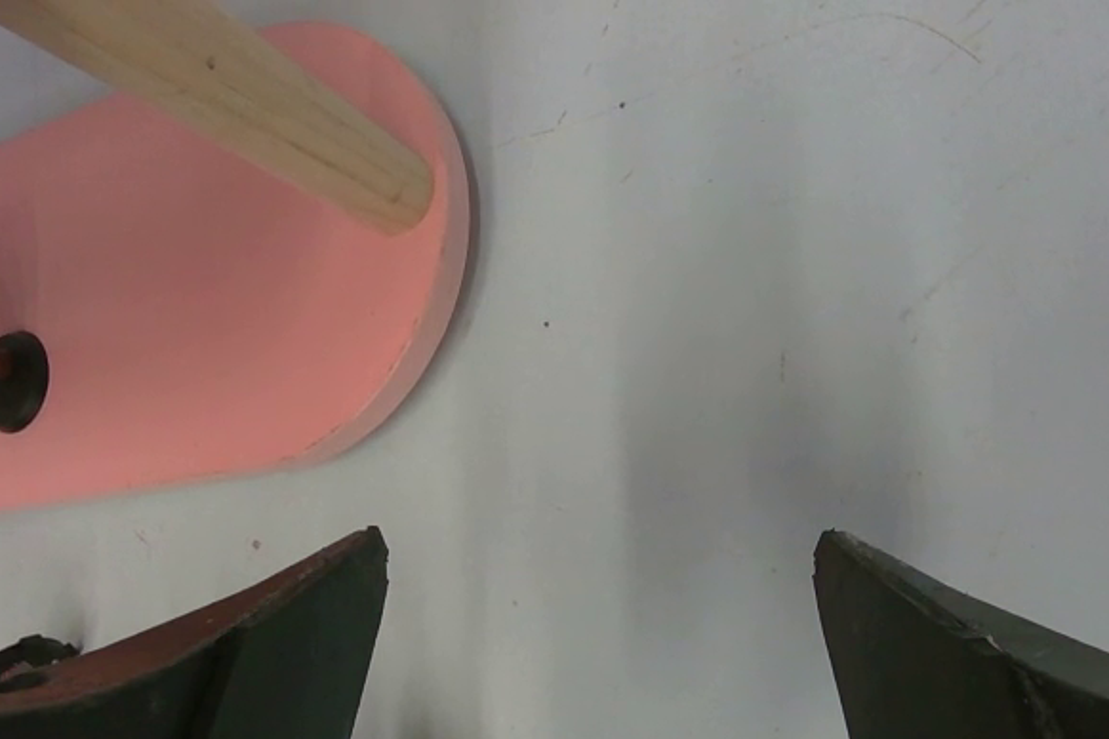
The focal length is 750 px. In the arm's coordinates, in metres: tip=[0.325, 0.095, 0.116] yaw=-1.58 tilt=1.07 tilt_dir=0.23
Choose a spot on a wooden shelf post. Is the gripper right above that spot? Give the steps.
Wooden shelf post: at (235, 94)
Spot straight below the gripper: (725, 553)
Offset right in the picture ≈ -0.092 m
Offset up in the picture ≈ 0.113 m
Picture right, in the arm's axes = (cos(yaw), sin(yaw)) = (cos(-1.58), sin(-1.58)) = (-0.009, -1.000)
Picture up, in the arm's axes = (-sin(yaw), cos(yaw)) = (1.000, -0.009)
Move = offset right × picture right + offset up × picture up = -0.092 × (-0.009, -1.000) + 0.113 × (1.000, -0.009) = (0.114, 0.091) m
New position = tip + move = (0.325, 0.095) + (0.114, 0.091) = (0.439, 0.186) m
Length of the move = √(0.114² + 0.091²) = 0.146 m
Lined up (within 0.02 m)? 0.146 ≥ 0.02, so no
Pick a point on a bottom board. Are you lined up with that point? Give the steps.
Bottom board: at (197, 284)
Spot straight below the gripper: (725, 553)
Offset right in the picture ≈ -0.206 m
Offset up in the picture ≈ 0.109 m
Picture right, in the arm's axes = (cos(yaw), sin(yaw)) = (cos(-1.58), sin(-1.58)) = (-0.009, -1.000)
Picture up, in the arm's axes = (-sin(yaw), cos(yaw)) = (1.000, -0.009)
Move = offset right × picture right + offset up × picture up = -0.206 × (-0.009, -1.000) + 0.109 × (1.000, -0.009) = (0.111, 0.205) m
New position = tip + move = (0.325, 0.095) + (0.111, 0.205) = (0.436, 0.300) m
Length of the move = √(0.111² + 0.205²) = 0.233 m
Lined up (within 0.02 m)? 0.233 ≥ 0.02, so no
